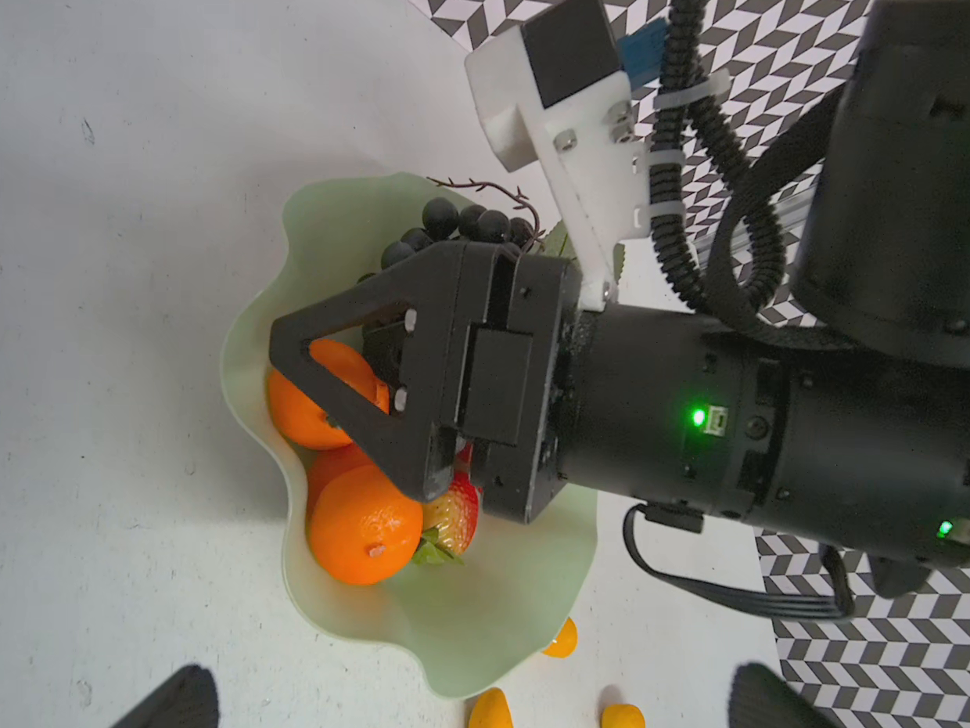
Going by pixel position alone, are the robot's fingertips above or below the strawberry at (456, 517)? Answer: below
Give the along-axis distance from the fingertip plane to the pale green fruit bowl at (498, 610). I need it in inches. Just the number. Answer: 4.8
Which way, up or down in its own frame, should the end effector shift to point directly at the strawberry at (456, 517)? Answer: down
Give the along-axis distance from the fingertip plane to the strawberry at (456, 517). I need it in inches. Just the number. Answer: 5.6
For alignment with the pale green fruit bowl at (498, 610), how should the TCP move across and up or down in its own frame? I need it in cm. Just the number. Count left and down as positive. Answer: [-2.7, 12.7]
